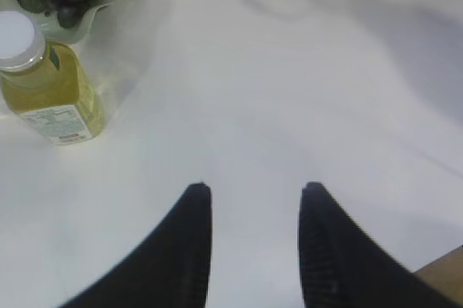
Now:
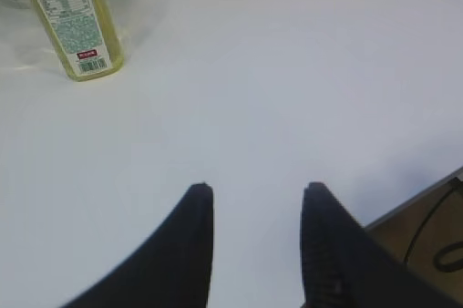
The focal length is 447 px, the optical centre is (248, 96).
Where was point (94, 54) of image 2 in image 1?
[75, 135]
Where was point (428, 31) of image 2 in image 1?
[398, 132]
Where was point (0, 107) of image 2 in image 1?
out of view
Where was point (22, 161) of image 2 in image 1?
[4, 237]
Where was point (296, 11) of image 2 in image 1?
[282, 83]
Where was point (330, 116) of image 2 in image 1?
[290, 221]
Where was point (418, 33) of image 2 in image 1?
[389, 133]
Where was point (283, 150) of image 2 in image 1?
[244, 255]
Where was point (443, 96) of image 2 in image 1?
[391, 212]
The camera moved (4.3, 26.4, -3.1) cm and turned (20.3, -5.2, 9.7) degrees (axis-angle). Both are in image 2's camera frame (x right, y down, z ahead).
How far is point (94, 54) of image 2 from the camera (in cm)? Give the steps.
In image 1: (75, 135)
Lens distortion: small
With the camera's turn undone = (75, 135) rotated by (-20.3, 5.2, -9.7) degrees = (128, 331)
Shift in y = 331 - 54 = 277 px
Pixels from centre = 331 - 96 = 235 px
Depth = (focal length × move down - pixels from centre × move ahead) / shift = (447 × 26.4 - 235 × (-3.1)) / 277 = (11800.8 - (-728.5)) / 277 = 12529.3 / 277 = 45.2 cm
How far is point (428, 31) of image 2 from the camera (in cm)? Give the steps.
In image 1: (398, 132)
Lens distortion: small
With the camera's turn undone = (398, 132) rotated by (-20.3, 5.2, -9.7) degrees = (480, 273)
Shift in y = 273 - 31 = 242 px
Pixels from centre = 273 - 96 = 177 px
Depth = (focal length × move down - pixels from centre × move ahead) / shift = (447 × 26.4 - 177 × (-3.1)) / 242 = (11800.8 - (-548.7)) / 242 = 12349.5 / 242 = 51.0 cm
